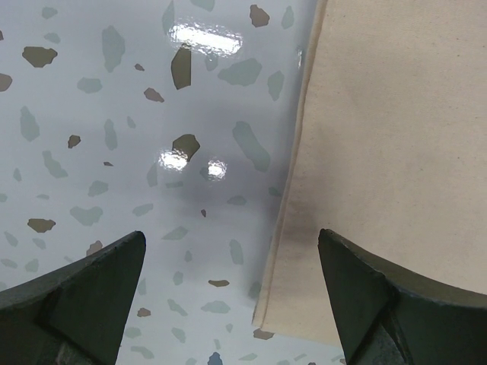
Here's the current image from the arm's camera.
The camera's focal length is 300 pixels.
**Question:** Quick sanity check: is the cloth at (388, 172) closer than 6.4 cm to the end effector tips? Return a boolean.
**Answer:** False

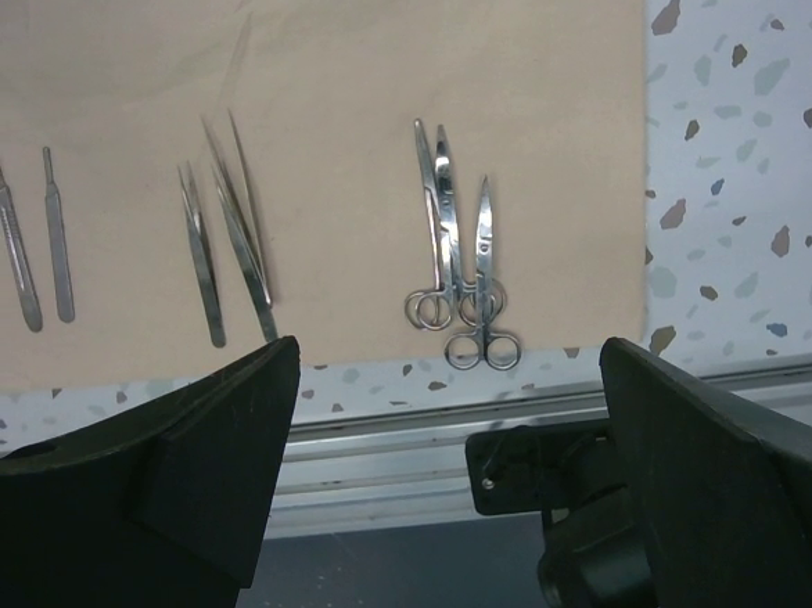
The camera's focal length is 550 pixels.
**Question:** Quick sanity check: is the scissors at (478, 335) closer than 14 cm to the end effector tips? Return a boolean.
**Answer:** False

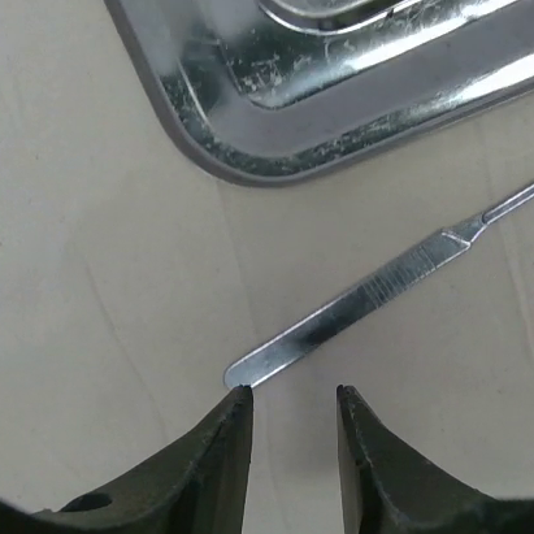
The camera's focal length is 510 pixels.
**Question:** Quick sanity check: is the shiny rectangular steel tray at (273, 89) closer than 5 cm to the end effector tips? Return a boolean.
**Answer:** False

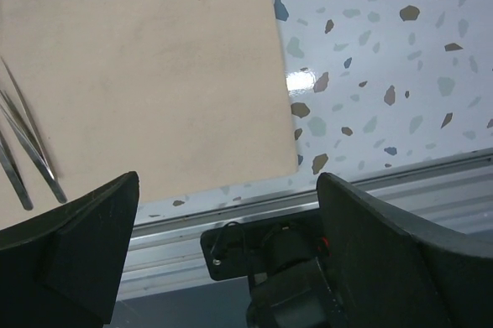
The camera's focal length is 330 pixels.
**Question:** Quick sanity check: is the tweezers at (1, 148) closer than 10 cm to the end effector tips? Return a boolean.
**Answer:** False

